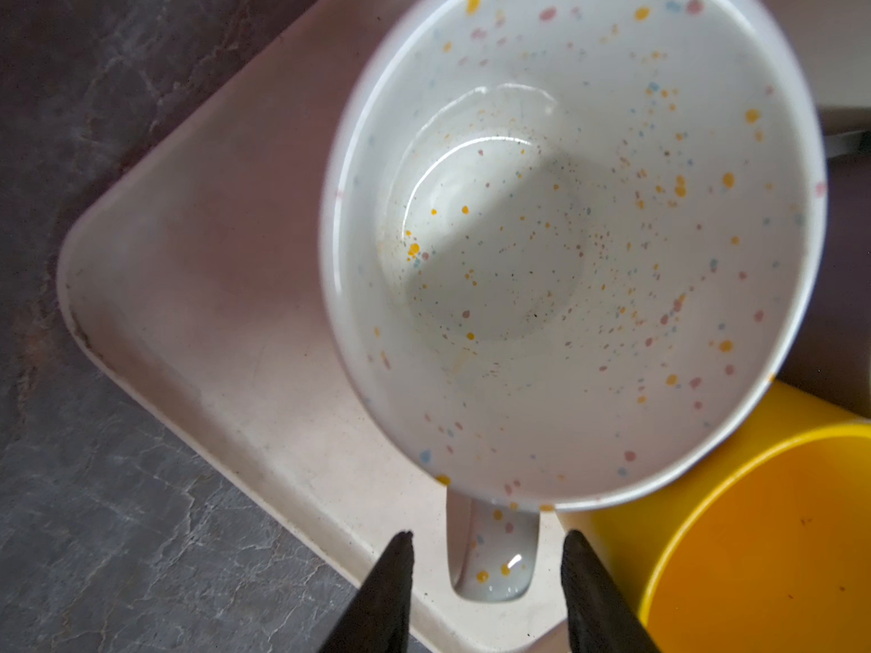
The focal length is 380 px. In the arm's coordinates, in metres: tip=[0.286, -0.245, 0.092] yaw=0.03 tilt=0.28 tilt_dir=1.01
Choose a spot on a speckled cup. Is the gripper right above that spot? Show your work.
Speckled cup: pixel (515, 292)
Where the gripper would land: (487, 551)
Gap right in the picture ≈ 0.020 m
Gap up in the picture ≈ 0.053 m
Picture right, in the arm's axes = (cos(yaw), sin(yaw)) = (cos(0.03), sin(0.03)) = (1.000, 0.030)
Picture up, in the arm's axes = (-sin(yaw), cos(yaw)) = (-0.030, 1.000)
Move = gap right · picture right + gap up · picture up = 0.020 · (1.000, 0.030) + 0.053 · (-0.030, 1.000) = (0.018, 0.054) m
Goal = tip + move = (0.286, -0.245) + (0.018, 0.054) = (0.304, -0.191) m
Length of the move = √(0.018² + 0.054²) = 0.057 m
Lined up (within 0.02 m)? 0.057 ≥ 0.02, so no
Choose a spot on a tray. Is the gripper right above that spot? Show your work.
Tray: pixel (187, 264)
Where the gripper would land: (487, 551)
Gap right in the picture ≈ -0.097 m
Gap up in the picture ≈ 0.063 m
Picture right, in the arm's axes = (cos(yaw), sin(yaw)) = (cos(0.03), sin(0.03)) = (1.000, 0.030)
Picture up, in the arm's axes = (-sin(yaw), cos(yaw)) = (-0.030, 1.000)
Move = gap right · picture right + gap up · picture up = -0.097 · (1.000, 0.030) + 0.063 · (-0.030, 1.000) = (-0.099, 0.060) m
Goal = tip + move = (0.286, -0.245) + (-0.099, 0.060) = (0.187, -0.185) m
Length of the move = √((-0.099)² + 0.060²) = 0.116 m
Lined up (within 0.02 m)? 0.116 ≥ 0.02, so no
